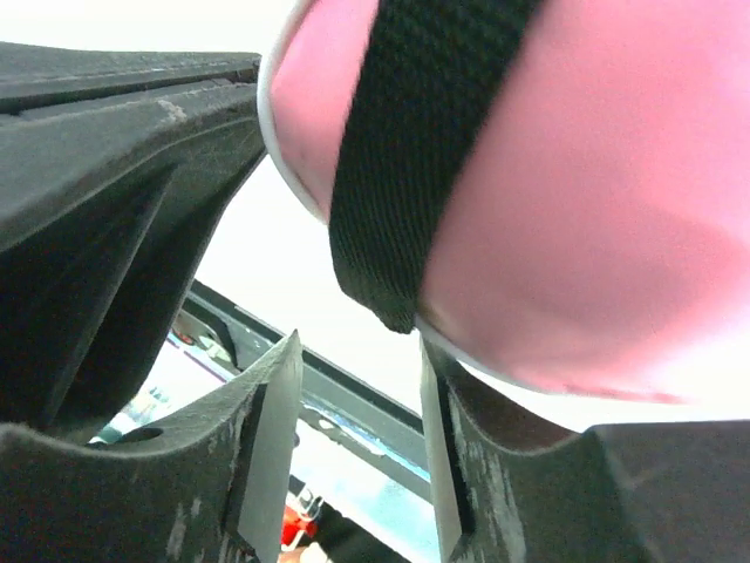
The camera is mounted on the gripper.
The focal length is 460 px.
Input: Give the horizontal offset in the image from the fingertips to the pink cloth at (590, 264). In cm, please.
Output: right: 3.4
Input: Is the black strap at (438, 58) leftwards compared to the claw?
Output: no
